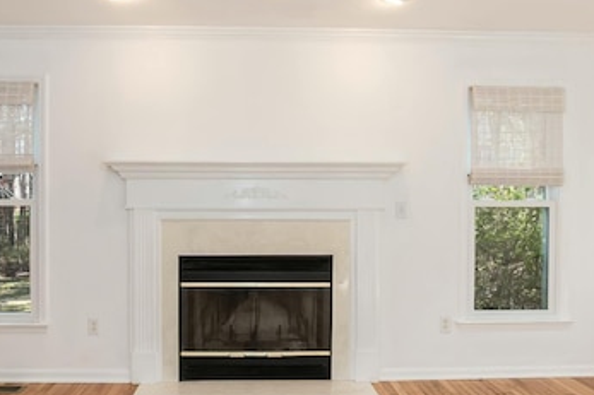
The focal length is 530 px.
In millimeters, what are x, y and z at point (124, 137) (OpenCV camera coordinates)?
(-1240, -426, 3686)

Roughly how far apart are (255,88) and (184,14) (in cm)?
70

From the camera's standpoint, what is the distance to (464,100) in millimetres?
3925

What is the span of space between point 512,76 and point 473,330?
188 cm

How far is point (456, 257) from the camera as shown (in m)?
3.89

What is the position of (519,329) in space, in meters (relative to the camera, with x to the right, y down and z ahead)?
(1.62, 0.97, 3.95)

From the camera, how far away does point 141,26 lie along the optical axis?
364 cm

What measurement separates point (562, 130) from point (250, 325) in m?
2.68

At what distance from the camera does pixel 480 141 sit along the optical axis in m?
3.91

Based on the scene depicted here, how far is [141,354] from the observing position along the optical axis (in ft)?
11.8

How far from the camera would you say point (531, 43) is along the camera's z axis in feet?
13.0

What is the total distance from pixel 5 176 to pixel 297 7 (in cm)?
237

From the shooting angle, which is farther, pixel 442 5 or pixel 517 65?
pixel 517 65

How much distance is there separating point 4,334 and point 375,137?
3009 mm

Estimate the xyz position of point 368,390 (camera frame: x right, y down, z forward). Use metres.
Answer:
(0.48, 1.31, 3.55)

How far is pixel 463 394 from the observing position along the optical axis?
3556mm

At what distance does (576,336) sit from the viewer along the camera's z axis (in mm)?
4002

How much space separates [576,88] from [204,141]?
2.74 metres

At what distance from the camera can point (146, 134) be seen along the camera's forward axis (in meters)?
3.70

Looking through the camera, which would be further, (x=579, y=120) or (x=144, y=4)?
(x=579, y=120)
